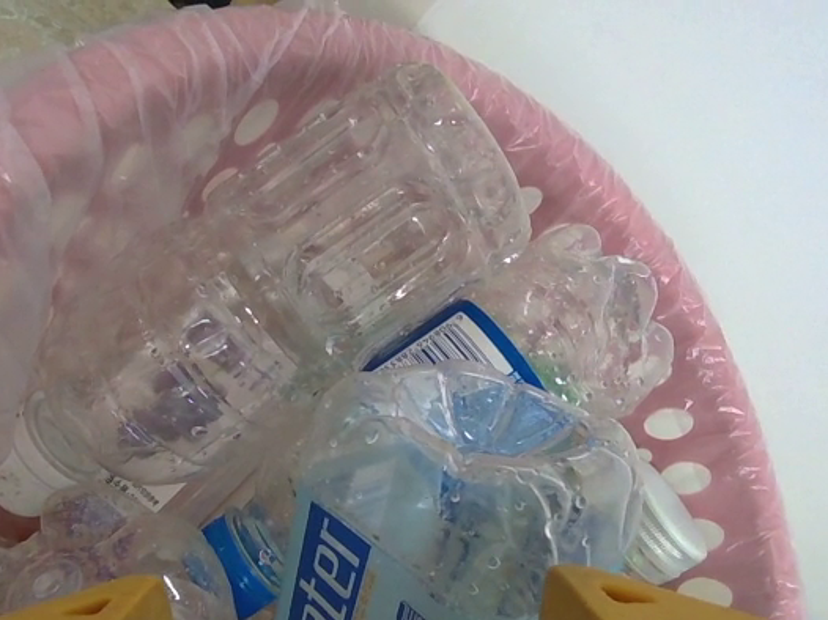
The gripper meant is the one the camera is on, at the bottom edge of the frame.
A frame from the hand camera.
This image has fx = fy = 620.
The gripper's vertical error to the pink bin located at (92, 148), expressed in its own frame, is 6cm up.
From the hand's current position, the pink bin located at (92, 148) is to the left.
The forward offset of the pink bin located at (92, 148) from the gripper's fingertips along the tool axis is 4cm.
